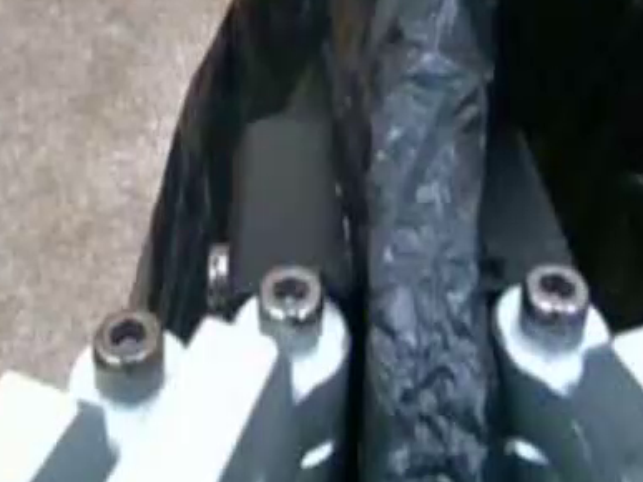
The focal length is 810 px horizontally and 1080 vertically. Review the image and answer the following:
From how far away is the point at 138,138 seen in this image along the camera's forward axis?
593 mm

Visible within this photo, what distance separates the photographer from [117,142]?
58.9 centimetres

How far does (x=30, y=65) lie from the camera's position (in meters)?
0.62

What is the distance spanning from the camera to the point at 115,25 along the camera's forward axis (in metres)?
0.66

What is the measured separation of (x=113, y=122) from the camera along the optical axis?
60.1cm

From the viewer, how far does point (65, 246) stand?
0.53 m

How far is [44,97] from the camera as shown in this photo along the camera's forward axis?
60.7 centimetres
